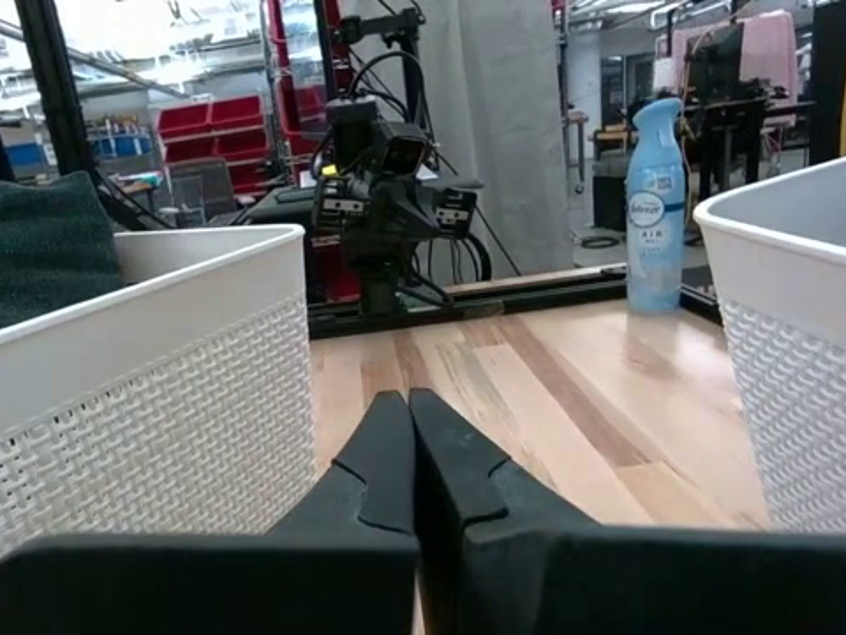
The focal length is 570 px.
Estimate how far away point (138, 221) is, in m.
0.747
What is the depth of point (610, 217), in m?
5.109
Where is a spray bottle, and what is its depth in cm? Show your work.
Location: (656, 177)
Endpoints: (656, 101), (656, 311)
Span in pixels = 311 − 101 = 210 px
Actual span ≈ 24.3 cm
Distance = focal length × actual span ÷ span in pixels = 570 × 24.3 ÷ 210 = 66.0 cm
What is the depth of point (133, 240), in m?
0.298
